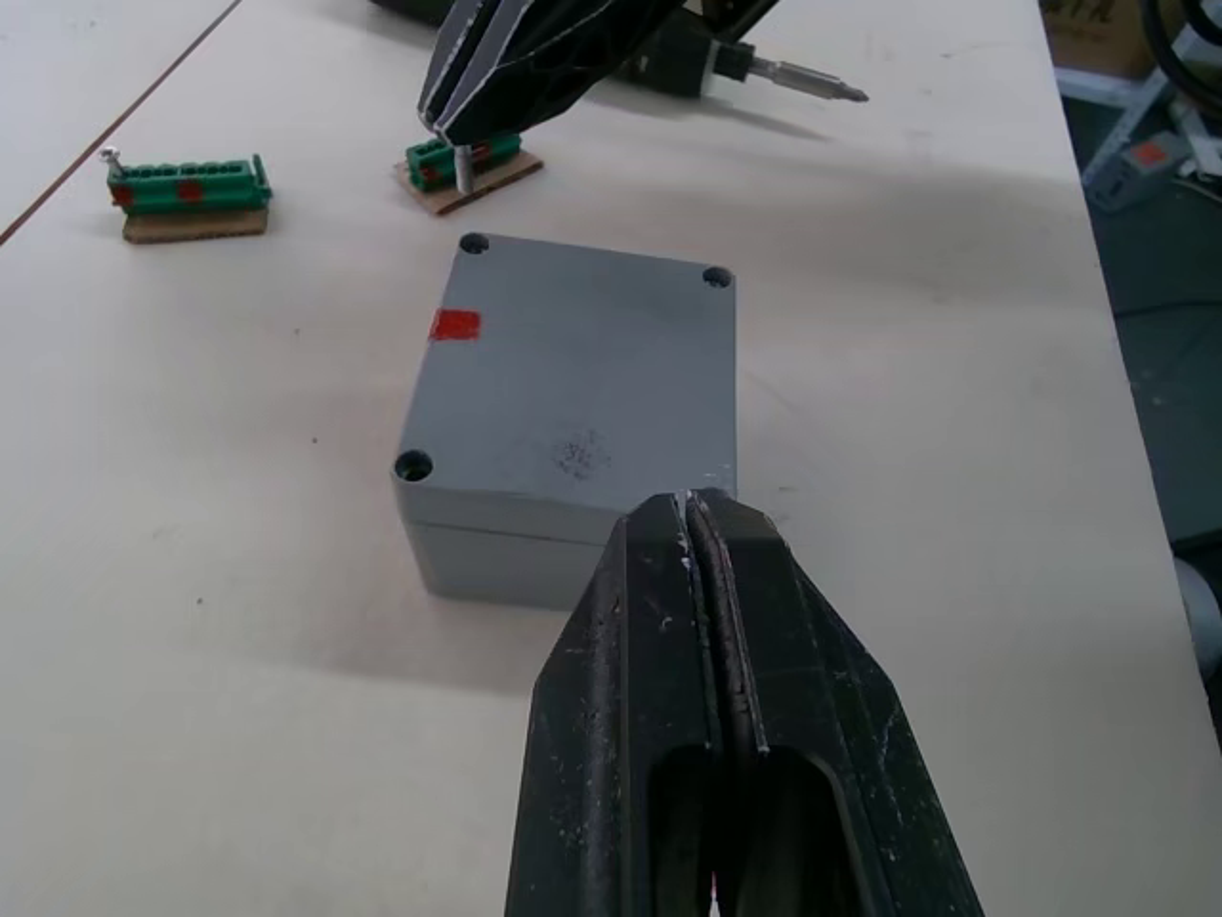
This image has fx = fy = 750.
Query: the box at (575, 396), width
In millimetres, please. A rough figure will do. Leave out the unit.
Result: 68
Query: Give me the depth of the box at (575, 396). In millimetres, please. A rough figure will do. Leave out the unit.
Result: 162
